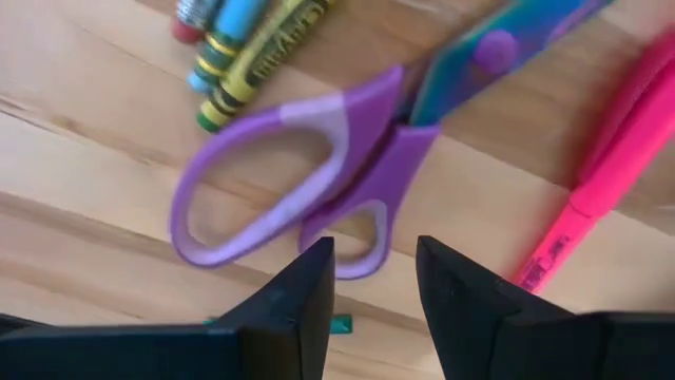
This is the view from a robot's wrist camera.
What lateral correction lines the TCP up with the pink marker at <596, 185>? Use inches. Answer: 2.7 inches to the right, more or less.
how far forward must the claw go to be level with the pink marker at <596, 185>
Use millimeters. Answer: Around 6 millimeters forward.
